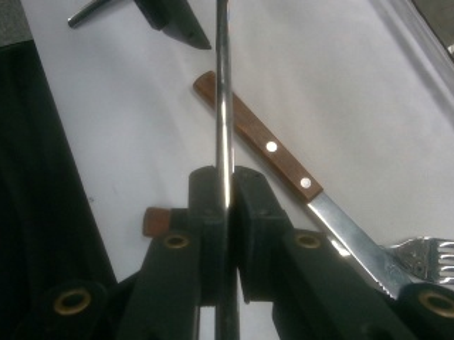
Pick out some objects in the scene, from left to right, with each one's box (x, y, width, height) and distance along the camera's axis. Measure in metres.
1. black plastic part: [116, 230, 84, 110]; 0.064 m
2. black plastic part: [187, 167, 41, 139]; 0.103 m
3. wooden handle knife: [193, 71, 129, 132]; 0.178 m
4. black plastic part: [233, 167, 59, 135]; 0.094 m
5. black plastic part: [275, 231, 141, 108]; 0.064 m

